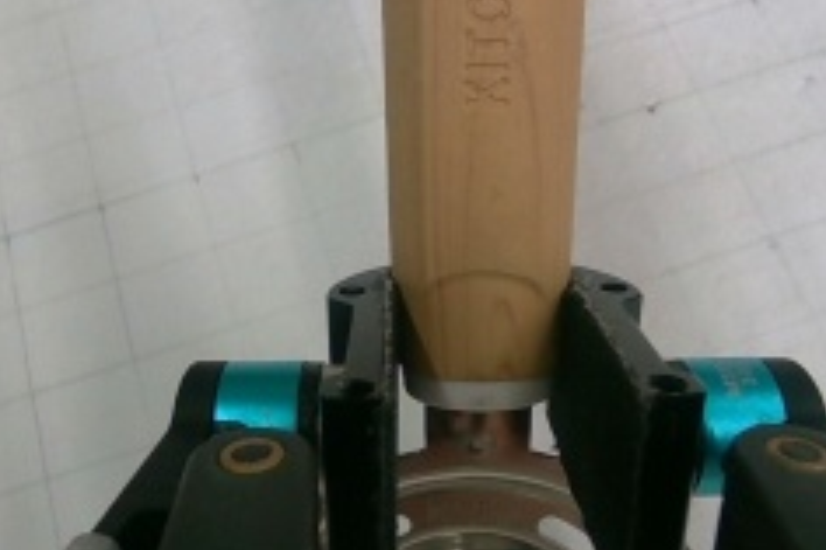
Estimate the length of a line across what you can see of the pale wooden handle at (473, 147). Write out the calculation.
True size ~ 2.3 cm
Opposite edges: (390, 147), (575, 147)
Size in the image = 575 - 390 = 185 px
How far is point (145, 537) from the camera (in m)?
0.069
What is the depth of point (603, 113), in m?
0.178
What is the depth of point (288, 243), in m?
0.175
